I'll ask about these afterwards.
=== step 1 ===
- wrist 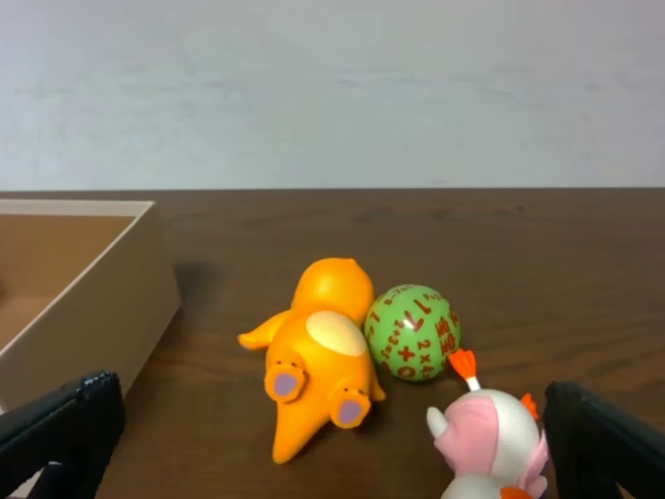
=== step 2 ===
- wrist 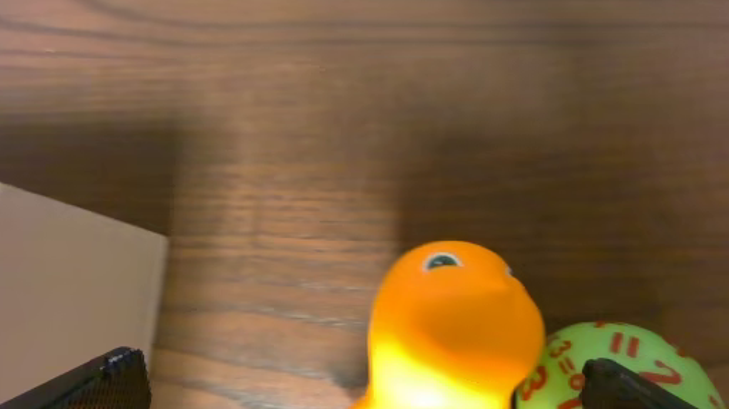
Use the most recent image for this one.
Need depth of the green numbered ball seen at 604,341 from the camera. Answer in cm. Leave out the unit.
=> 15.2
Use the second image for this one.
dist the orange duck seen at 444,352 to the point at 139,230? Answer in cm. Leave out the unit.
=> 15.3
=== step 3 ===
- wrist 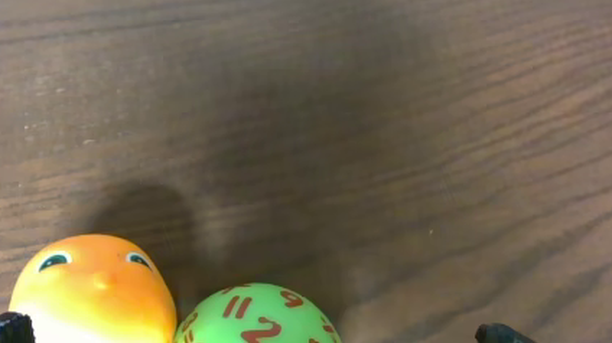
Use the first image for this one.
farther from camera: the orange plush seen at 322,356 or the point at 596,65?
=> point at 596,65
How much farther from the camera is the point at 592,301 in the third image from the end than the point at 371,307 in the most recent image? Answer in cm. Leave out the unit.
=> 17.3
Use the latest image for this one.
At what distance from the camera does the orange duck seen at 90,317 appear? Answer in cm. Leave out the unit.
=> 14.2
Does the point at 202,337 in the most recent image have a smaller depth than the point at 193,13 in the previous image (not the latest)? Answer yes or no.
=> Yes
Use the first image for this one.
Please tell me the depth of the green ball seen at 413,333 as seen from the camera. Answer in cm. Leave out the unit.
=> 28.2
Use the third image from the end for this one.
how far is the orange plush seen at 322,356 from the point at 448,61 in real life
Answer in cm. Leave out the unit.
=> 43.4
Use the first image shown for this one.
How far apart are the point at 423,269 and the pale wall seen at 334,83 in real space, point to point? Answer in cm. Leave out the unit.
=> 26.8
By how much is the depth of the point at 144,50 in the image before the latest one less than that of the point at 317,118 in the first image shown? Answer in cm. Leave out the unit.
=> 30.8
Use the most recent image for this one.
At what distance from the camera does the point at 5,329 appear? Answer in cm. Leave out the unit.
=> 8.1
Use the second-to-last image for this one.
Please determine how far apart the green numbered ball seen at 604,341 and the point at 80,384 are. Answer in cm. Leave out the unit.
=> 15.0
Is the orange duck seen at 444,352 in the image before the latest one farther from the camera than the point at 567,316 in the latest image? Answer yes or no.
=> No
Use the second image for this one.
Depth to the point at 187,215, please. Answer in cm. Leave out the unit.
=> 23.9
